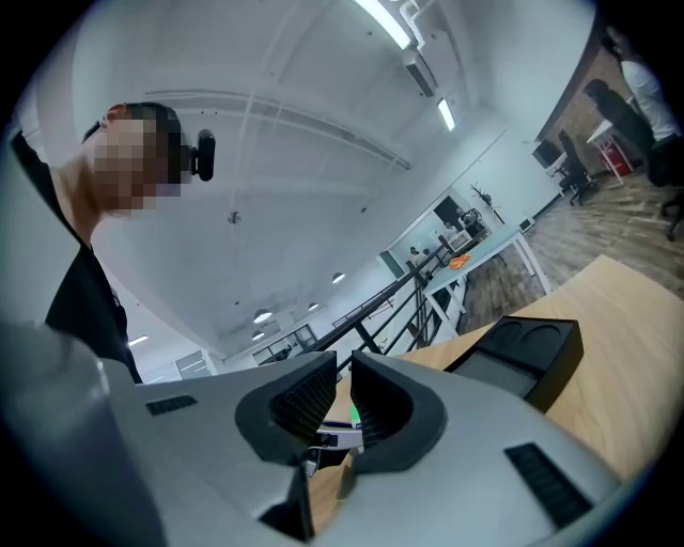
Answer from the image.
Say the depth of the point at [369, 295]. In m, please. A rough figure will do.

7.28 m

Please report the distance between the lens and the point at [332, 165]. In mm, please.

2867 mm

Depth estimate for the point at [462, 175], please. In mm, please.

3375 mm

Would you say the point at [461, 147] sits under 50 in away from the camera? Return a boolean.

false

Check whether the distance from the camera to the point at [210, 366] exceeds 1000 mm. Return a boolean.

true

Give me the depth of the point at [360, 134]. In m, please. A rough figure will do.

2.35 m

